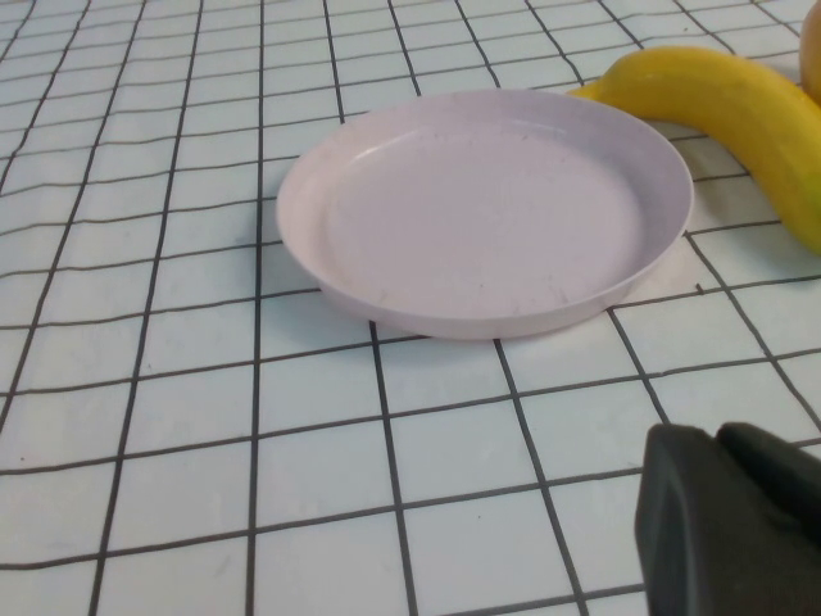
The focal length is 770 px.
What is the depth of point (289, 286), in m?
0.345
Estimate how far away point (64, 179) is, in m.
0.433
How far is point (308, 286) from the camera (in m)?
0.344
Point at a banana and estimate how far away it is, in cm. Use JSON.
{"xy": [731, 108], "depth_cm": 36.9}
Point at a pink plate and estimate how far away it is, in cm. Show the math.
Location: (488, 212)
Endpoints: (276, 214), (689, 214)
Apparent span = 689 - 276 = 413 px
Physical span ≈ 18.1 cm
Depth = focal length · physical span / apparent span = 770 · 18.1 / 413 = 33.7 cm
